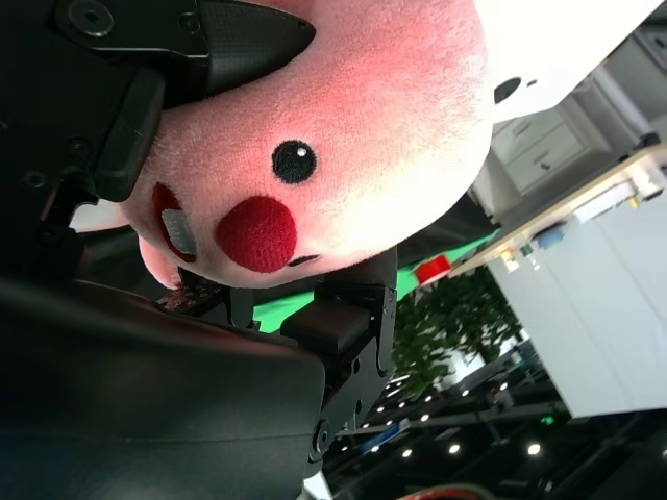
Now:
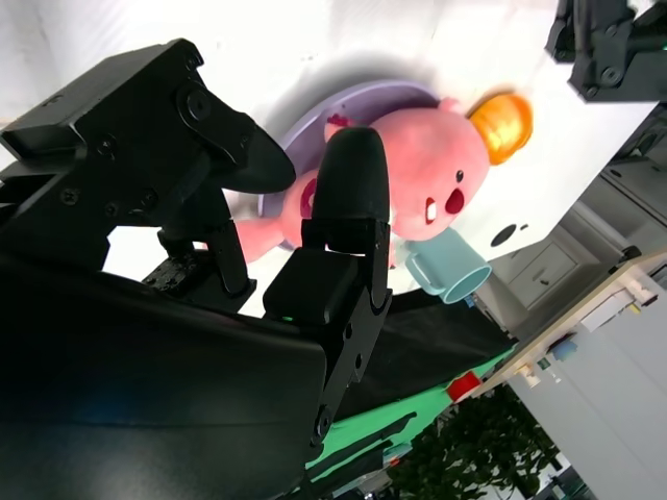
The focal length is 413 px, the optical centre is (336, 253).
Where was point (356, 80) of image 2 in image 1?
out of view
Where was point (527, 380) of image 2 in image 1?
[507, 265]
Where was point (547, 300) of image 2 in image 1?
[544, 186]
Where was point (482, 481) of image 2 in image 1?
[448, 347]
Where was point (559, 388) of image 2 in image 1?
[536, 275]
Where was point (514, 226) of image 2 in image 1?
[518, 80]
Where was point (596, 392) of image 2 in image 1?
[572, 281]
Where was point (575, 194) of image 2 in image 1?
[612, 44]
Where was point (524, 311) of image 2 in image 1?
[517, 196]
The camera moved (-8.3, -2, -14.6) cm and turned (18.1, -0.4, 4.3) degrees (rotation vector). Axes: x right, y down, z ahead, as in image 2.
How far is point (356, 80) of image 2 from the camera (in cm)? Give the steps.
In image 1: out of view, so can't triangulate
Depth by eye: about 32.0 cm
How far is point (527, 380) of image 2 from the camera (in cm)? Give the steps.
In image 1: (507, 265)
Lens distortion: small
Without the rotation = (507, 265) rotated by (-18.1, 0.4, -4.3) degrees = (526, 387)
Disparity in y = 387 - 380 = 7 px, too small to triangulate
Depth by eye: about 255.5 cm
